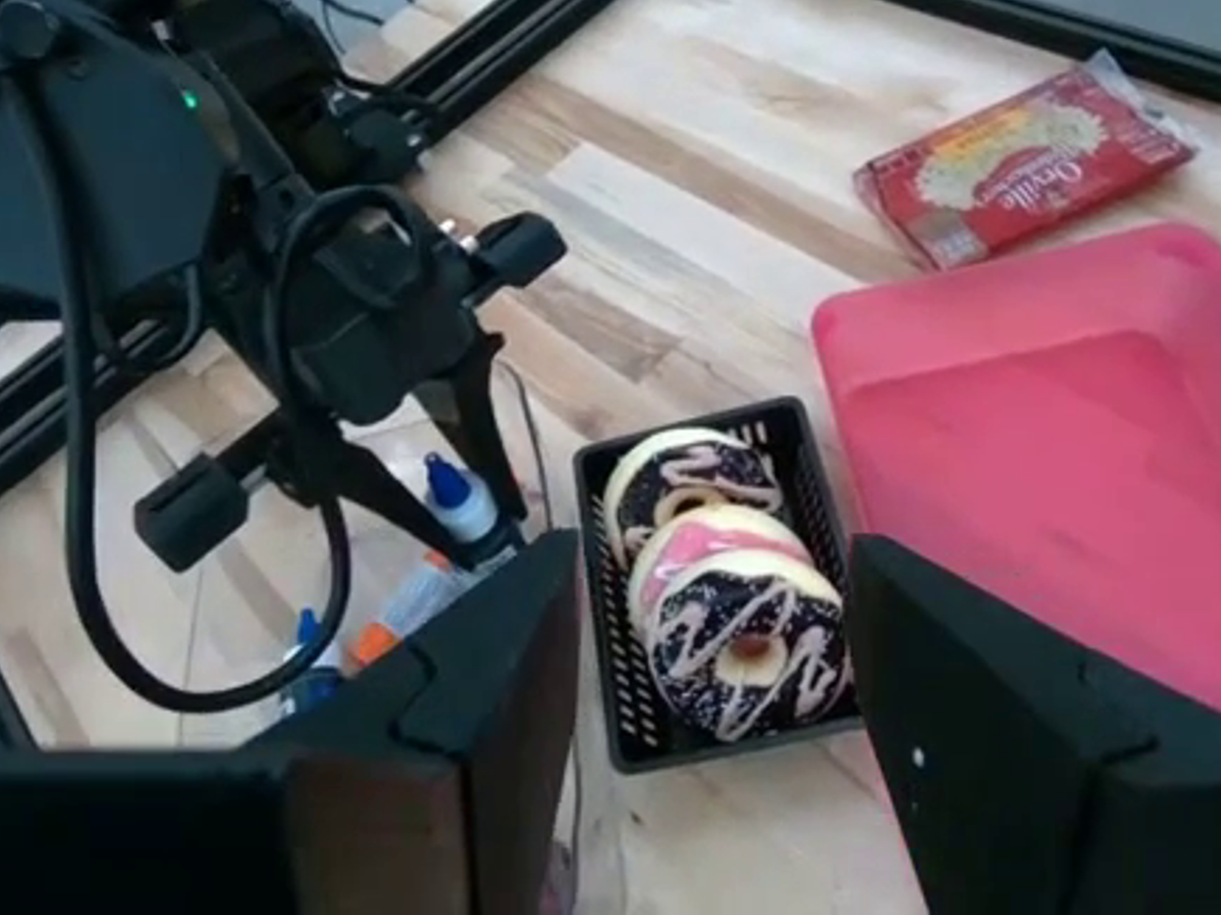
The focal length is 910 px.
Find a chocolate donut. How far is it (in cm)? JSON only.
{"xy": [745, 632], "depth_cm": 35.8}
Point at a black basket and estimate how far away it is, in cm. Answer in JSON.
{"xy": [658, 745], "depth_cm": 38.4}
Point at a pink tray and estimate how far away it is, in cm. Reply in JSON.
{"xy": [1098, 456], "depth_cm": 43.6}
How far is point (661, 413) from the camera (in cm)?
51.0
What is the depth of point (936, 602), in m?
0.085
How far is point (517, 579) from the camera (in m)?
0.090
